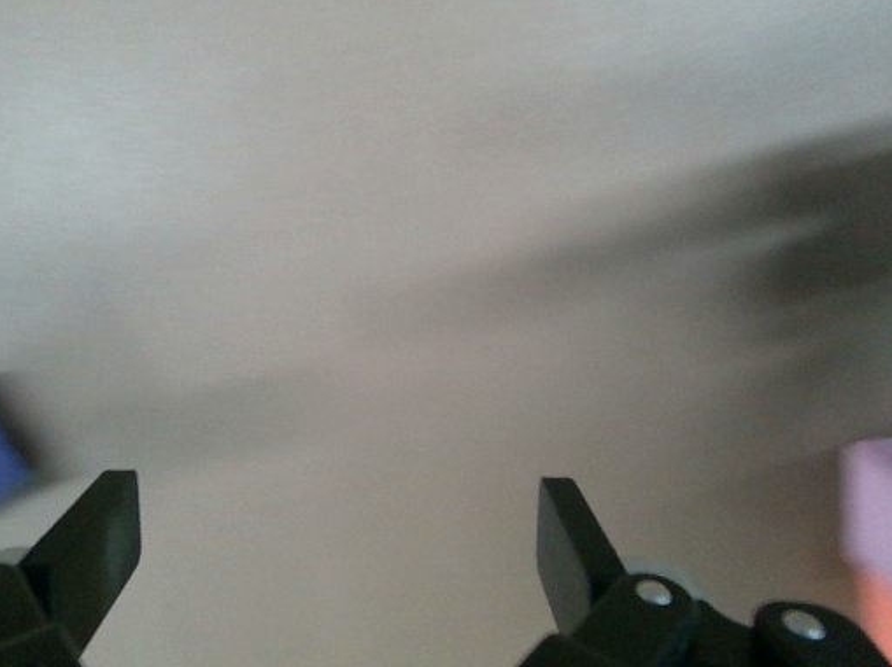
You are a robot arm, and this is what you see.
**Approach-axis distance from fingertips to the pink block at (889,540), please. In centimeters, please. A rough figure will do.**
It's 15 centimeters.

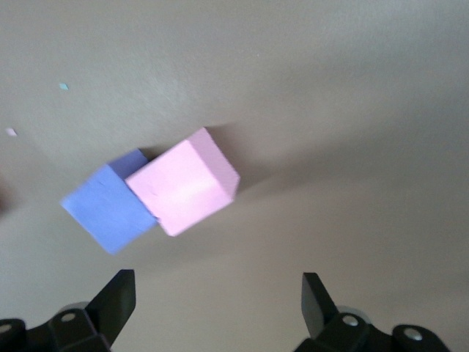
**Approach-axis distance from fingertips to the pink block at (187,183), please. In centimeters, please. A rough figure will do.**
It's 6 centimeters.

